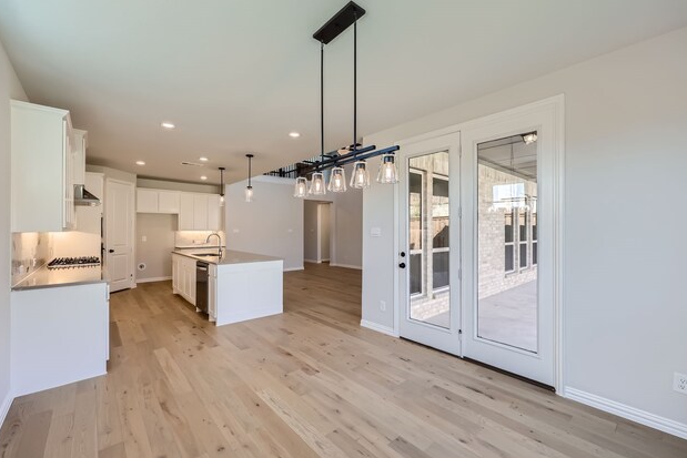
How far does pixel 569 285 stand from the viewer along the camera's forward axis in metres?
2.41

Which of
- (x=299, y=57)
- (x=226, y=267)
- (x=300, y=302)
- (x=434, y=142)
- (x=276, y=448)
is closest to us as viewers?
(x=276, y=448)

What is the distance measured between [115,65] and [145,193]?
5.33 meters

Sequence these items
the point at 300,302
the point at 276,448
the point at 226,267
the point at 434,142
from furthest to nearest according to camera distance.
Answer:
the point at 300,302
the point at 226,267
the point at 434,142
the point at 276,448

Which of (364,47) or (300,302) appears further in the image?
(300,302)

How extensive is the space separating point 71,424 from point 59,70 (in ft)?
8.87

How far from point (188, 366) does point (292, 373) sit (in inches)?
41.9

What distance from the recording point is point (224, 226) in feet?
25.9

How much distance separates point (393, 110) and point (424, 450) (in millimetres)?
2972

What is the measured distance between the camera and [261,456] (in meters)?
1.79

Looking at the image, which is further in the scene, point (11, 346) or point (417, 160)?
point (417, 160)

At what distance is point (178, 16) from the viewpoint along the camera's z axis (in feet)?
5.81

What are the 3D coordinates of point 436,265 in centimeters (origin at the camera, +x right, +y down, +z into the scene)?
(105, 41, 338)

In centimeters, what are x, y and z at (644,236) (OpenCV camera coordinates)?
(209, 5, 208)

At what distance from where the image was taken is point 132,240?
6260 mm

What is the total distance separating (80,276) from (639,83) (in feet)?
16.6

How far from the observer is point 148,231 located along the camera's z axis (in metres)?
7.30

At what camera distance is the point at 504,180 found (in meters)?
2.83

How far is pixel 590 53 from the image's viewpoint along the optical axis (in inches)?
85.7

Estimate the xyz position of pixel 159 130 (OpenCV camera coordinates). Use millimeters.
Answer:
(-2357, -1263, 3779)

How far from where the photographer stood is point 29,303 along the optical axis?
8.12ft

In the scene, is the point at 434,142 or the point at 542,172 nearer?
the point at 542,172

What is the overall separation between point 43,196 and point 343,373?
9.89ft
